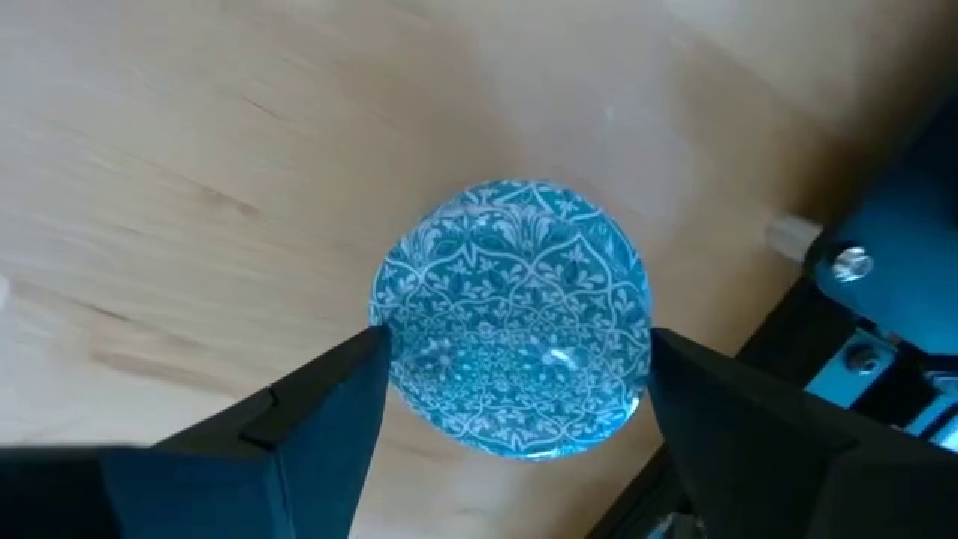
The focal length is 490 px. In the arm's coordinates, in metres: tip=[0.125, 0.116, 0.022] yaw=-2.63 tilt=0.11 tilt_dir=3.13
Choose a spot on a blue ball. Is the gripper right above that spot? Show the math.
Blue ball: pixel (511, 318)
Where the gripper would land: (523, 350)
Gap right in the picture ≈ -0.004 m
Gap up in the picture ≈ 0.013 m
Picture right, in the arm's axes = (cos(yaw), sin(yaw)) = (cos(-2.63), sin(-2.63)) = (-0.872, -0.490)
Picture up, in the arm's axes = (-sin(yaw), cos(yaw)) = (0.490, -0.872)
Move = gap right · picture right + gap up · picture up = -0.004 · (-0.872, -0.490) + 0.013 · (0.490, -0.872) = (0.010, -0.009) m
Target = tip + move = (0.125, 0.116) + (0.010, -0.009) = (0.135, 0.107) m
Distance to move = √(0.010² + (-0.009)²) = 0.013 m
Lined up (within 0.02 m)? 0.013 < 0.02, so yes
